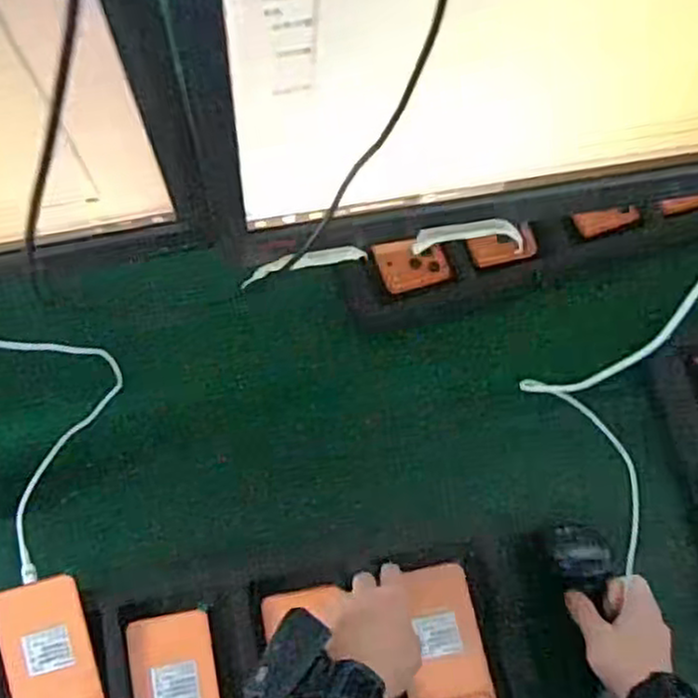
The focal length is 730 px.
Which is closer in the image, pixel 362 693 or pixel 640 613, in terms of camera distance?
pixel 362 693

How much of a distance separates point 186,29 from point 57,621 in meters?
0.553

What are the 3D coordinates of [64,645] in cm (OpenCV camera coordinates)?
(-25.5, 26.5, 60.6)

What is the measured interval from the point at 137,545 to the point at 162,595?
5.1cm

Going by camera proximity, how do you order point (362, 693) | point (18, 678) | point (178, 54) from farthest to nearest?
1. point (18, 678)
2. point (362, 693)
3. point (178, 54)

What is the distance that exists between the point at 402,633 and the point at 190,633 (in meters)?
0.205

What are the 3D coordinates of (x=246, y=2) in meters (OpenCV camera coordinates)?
(-0.031, -0.101, 0.224)

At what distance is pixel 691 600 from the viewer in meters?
0.741

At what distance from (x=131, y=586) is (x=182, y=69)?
517 mm

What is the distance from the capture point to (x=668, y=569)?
758mm

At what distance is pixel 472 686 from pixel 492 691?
0.019 metres

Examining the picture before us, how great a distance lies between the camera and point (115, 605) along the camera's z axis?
0.624m

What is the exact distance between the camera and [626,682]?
0.593 m

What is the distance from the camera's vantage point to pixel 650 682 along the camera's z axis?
1.830ft

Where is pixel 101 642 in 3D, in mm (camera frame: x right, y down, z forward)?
(-223, 264, 611)

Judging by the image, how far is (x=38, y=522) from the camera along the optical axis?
62.8cm

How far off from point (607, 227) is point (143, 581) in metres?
0.634

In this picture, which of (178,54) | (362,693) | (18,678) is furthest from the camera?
(18,678)

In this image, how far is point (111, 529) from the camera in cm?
64.0

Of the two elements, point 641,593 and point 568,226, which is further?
point 568,226

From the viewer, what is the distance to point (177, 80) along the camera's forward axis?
0.814ft

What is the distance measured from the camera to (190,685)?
24.04 inches

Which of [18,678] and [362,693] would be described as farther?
[18,678]
